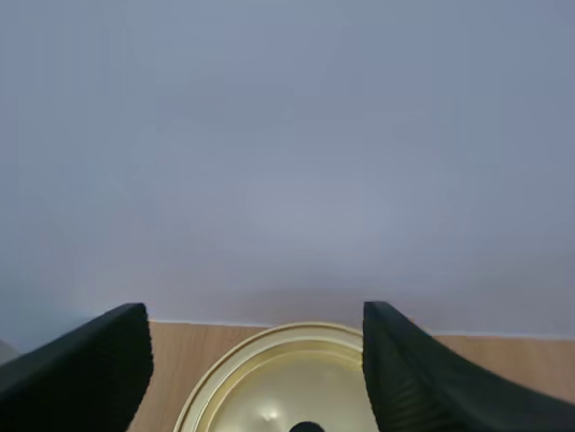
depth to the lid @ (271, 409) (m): 0.261
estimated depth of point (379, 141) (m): 0.204
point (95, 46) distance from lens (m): 0.177
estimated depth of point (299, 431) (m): 0.224
